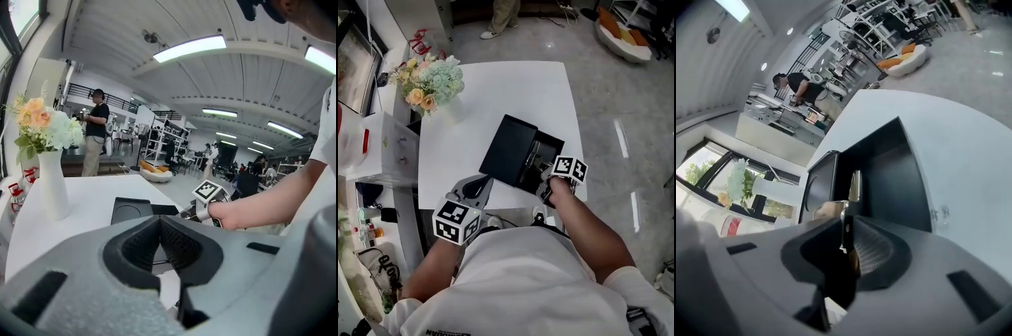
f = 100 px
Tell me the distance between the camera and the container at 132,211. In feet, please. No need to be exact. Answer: Depth: 1 ft.
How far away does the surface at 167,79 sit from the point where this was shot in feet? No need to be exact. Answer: The camera is 8 ft from the surface at 167,79.
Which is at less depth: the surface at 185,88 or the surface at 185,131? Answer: The surface at 185,88 is closest.
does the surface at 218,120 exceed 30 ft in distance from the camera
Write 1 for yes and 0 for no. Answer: 0
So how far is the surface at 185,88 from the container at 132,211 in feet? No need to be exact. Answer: Estimated: 12 ft.
